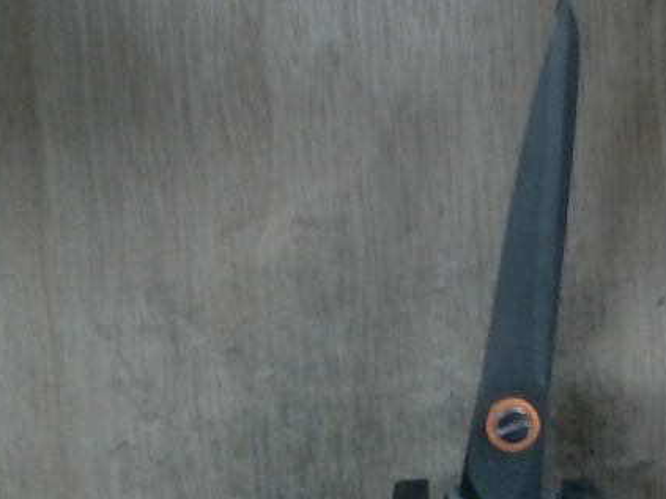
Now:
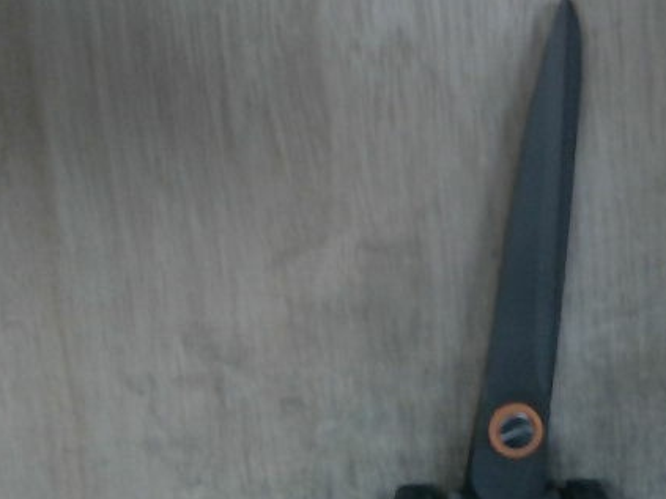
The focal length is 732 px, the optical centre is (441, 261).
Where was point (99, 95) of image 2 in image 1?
[85, 91]
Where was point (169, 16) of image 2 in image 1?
[143, 29]
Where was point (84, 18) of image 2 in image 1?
[74, 28]
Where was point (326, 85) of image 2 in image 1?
[270, 88]
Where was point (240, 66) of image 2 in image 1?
[199, 71]
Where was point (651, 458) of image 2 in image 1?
hidden
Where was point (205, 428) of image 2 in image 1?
[163, 370]
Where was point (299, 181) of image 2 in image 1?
[246, 166]
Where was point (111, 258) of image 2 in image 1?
[89, 225]
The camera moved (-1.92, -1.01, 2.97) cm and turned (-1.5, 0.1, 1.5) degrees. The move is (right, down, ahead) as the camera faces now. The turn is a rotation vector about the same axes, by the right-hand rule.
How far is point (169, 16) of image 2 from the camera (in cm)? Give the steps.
Match in image 1: (143, 29)
Lens distortion: small
With the camera's turn undone = (143, 29) rotated by (1.5, -0.1, -1.5) degrees = (133, 16)
Disparity in x = 133 - 169 = -36 px
Pixels from centre = 133 - 441 = -308 px
Depth = (focal length * move right - pixels from centre * move ahead) / disparity = (732 * (-1.92) - (-308) * 2.97) / (-36) = (-1405.44 - (-914.76)) / (-36) = -490.68 / (-36) = 13.6 cm
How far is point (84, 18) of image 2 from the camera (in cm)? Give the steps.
Match in image 1: (74, 28)
Lens distortion: small
With the camera's turn undone = (74, 28) rotated by (1.5, -0.1, -1.5) degrees = (63, 16)
Disparity in x = 63 - 84 = -21 px
Pixels from centre = 63 - 441 = -378 px
Depth = (focal length * move right - pixels from centre * move ahead) / disparity = (732 * (-1.92) - (-378) * 2.97) / (-21) = (-1405.44 - (-1122.66)) / (-21) = -282.78 / (-21) = 13.5 cm
